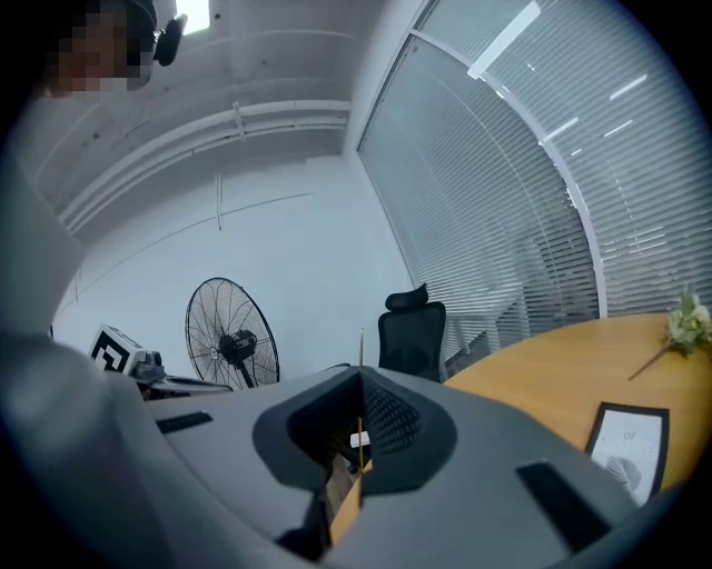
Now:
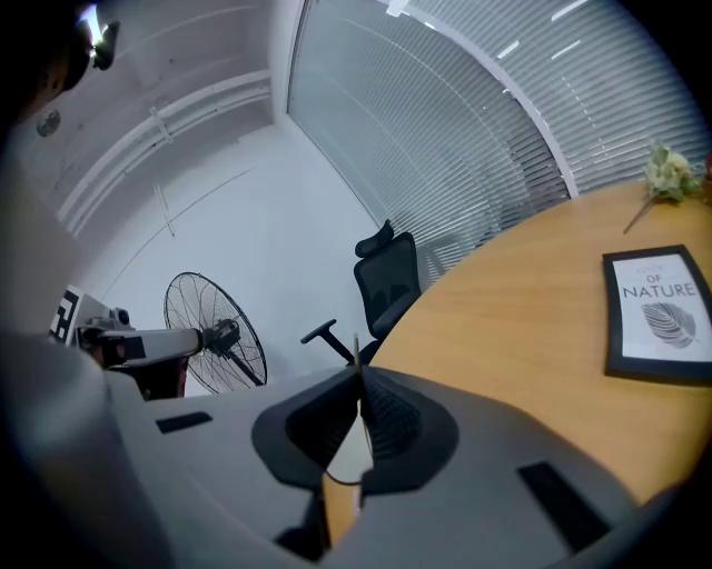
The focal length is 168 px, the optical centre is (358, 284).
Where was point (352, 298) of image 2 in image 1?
[368, 343]
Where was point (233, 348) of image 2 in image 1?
[245, 361]
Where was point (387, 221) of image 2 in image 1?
[424, 284]
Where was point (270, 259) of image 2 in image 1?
[304, 284]
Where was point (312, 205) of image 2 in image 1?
[356, 244]
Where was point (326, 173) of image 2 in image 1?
[377, 219]
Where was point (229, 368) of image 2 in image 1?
[236, 378]
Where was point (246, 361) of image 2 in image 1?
[254, 379]
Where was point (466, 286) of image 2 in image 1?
[485, 388]
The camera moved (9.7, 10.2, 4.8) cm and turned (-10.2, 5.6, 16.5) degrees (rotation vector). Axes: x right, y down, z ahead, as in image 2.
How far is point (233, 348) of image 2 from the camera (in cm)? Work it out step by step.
In image 1: (245, 361)
Lens distortion: too large to triangulate
Estimated depth ≈ 73.3 cm
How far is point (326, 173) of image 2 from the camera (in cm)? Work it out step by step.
In image 1: (377, 219)
Lens distortion: too large to triangulate
Estimated depth ≈ 116.7 cm
